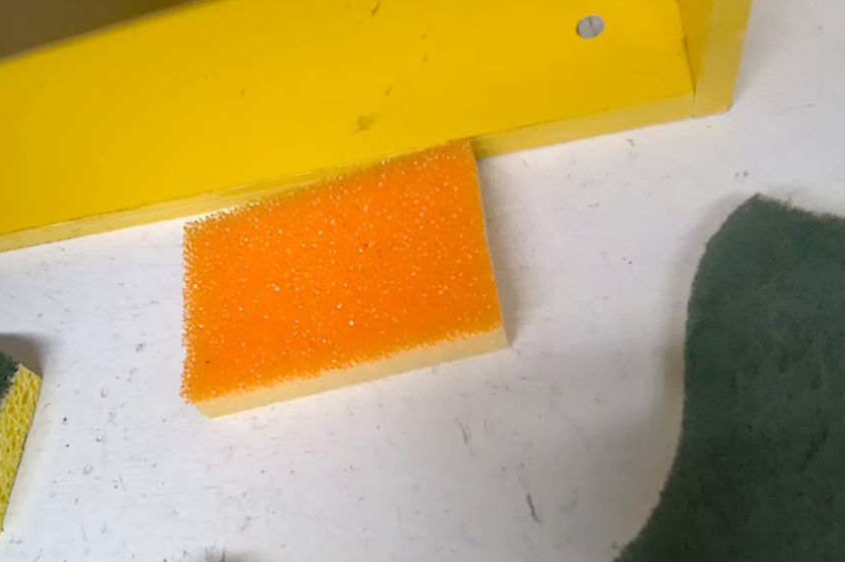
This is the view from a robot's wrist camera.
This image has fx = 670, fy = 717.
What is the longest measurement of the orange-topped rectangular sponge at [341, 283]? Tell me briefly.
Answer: Looks like 11.3cm.
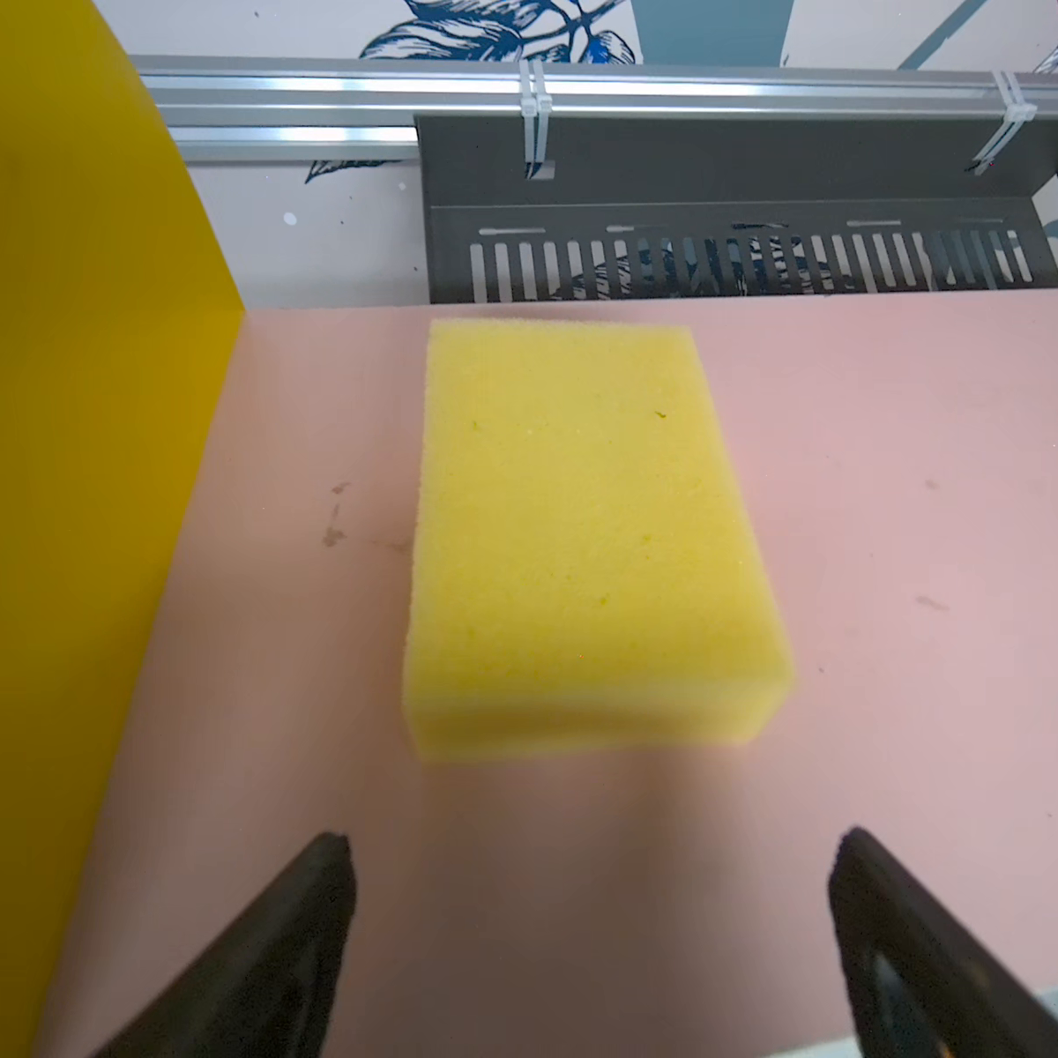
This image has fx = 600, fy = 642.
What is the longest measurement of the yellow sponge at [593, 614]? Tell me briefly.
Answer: Looks like 9.8cm.
